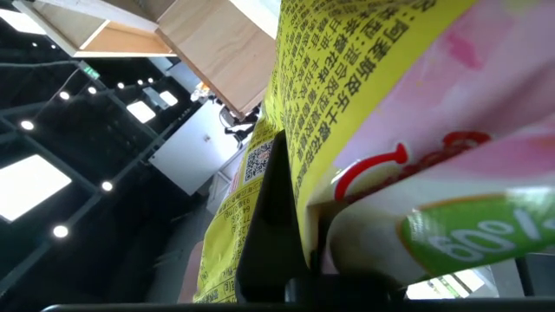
Question: what is distance of the snack bag at (391,130) to the camera
Report lengths in inches.
Answer: It's about 2.3 in away.

Question: how far away is point (235,68) from the camera in this shot
Report lengths in inches.
Answer: Looks like 29.5 in.

Question: In this picture, how far from the camera is point (412,139) (inches)?
Answer: Roughly 2.3 in from the viewpoint.

Question: If you measured straight from the snack bag at (391,130) to point (235,68) with a ruler, what would you get (inches)?
Answer: Just about 29.1 in.

Question: Camera distance of point (380,162) (inches)?
Answer: 2.4 in.

Question: how far point (405,109) from point (272,228)
Report lengths in inches.
Answer: The distance is about 1.8 in.

